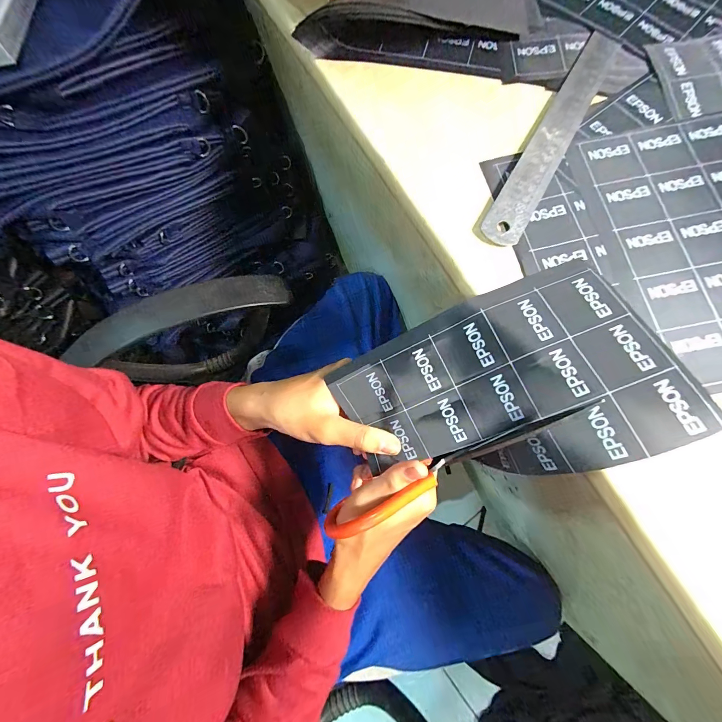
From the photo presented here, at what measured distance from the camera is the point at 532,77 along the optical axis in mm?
274

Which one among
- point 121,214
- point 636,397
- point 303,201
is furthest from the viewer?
point 303,201

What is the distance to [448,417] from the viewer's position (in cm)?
23.5

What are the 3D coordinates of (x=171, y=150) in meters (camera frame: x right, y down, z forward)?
(-0.271, -0.301, 0.475)

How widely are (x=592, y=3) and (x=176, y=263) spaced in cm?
64.8

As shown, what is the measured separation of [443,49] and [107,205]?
1.600ft

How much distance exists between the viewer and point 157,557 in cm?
24.3

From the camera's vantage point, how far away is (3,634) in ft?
0.47

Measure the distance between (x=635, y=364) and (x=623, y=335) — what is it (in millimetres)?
19

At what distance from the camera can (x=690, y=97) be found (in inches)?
10.24

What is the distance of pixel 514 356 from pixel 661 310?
10.8cm

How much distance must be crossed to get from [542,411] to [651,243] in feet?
0.50

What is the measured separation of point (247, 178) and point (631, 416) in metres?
0.63

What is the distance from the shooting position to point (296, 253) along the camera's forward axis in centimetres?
75.4

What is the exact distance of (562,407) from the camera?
8.06 inches

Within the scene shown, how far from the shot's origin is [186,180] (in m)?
0.52

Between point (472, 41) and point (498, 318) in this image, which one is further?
point (472, 41)

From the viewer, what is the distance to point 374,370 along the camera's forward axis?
0.820 ft

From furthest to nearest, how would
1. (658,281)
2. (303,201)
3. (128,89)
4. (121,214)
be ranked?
1. (303,201)
2. (121,214)
3. (128,89)
4. (658,281)

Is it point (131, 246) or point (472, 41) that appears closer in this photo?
point (472, 41)

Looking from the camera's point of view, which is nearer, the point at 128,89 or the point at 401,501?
the point at 401,501

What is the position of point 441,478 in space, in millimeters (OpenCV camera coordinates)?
(219, 319, 886)

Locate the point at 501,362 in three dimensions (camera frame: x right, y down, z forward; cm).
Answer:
(9.6, 0.2, 22.2)
